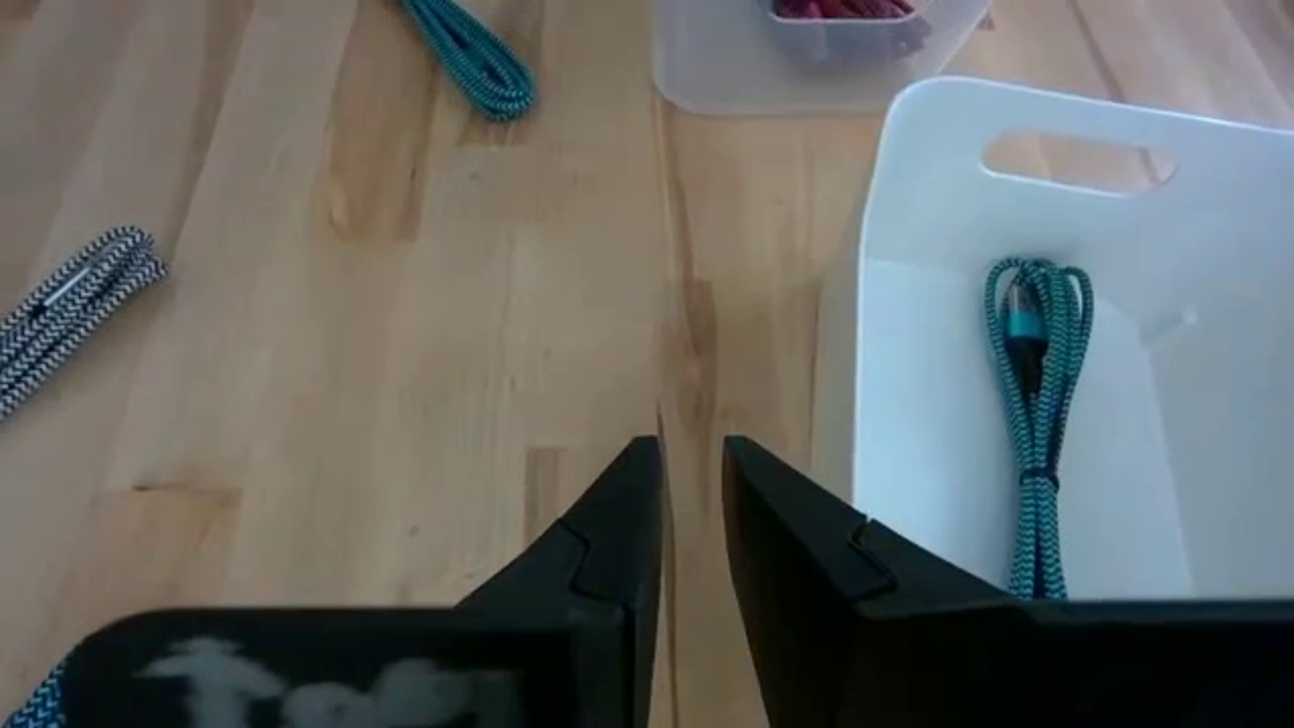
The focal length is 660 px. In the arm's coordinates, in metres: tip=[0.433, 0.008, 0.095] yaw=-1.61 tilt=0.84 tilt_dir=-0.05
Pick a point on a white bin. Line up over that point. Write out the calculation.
White bin: pixel (888, 304)
Spot straight below the gripper: (673, 581)
Error right in the picture ≈ 0.081 m
Error up in the picture ≈ 0.098 m
Picture right, in the arm's axes = (cos(yaw), sin(yaw)) = (cos(-1.61), sin(-1.61)) = (-0.039, -0.999)
Picture up, in the arm's axes = (-sin(yaw), cos(yaw)) = (0.999, -0.039)
Move = error right * picture right + error up * picture up = 0.081 * (-0.039, -0.999) + 0.098 * (0.999, -0.039) = (0.095, -0.085) m
Goal = tip + move = (0.433, 0.008) + (0.095, -0.085) = (0.528, -0.077) m
Length of the move = sqrt(0.095^2 + (-0.085)^2) = 0.127 m
Lined up before the move (within 0.02 m)? 0.127 >= 0.02, so no
